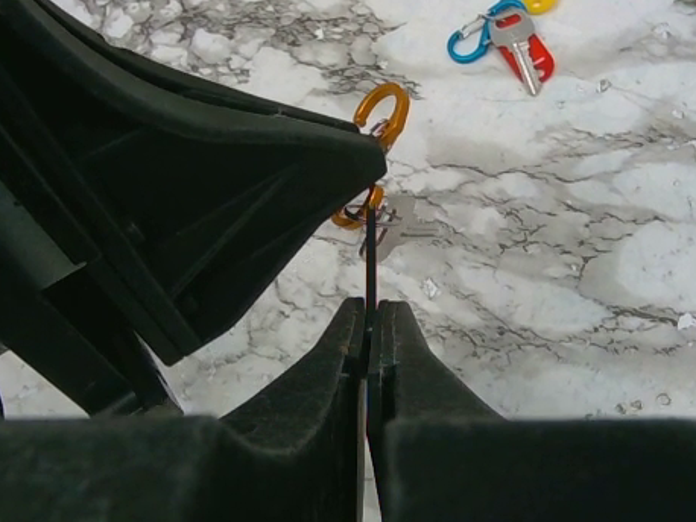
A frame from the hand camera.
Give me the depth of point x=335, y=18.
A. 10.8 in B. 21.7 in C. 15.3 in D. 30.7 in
C.
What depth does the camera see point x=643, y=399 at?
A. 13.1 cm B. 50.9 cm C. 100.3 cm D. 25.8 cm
D.
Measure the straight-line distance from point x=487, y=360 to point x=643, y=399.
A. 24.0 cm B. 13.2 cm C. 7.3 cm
C.
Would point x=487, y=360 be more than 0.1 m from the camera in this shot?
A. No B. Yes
B.
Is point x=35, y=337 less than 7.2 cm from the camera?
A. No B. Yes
A.
